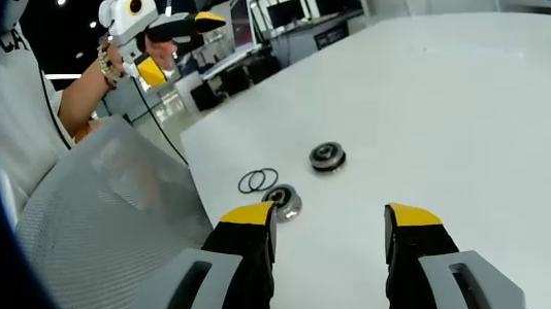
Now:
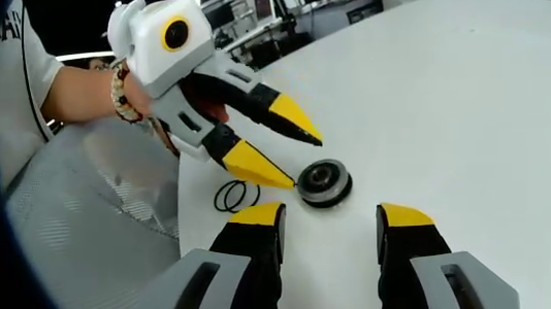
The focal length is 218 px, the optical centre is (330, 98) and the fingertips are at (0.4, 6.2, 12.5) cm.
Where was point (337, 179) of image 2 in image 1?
[337, 151]
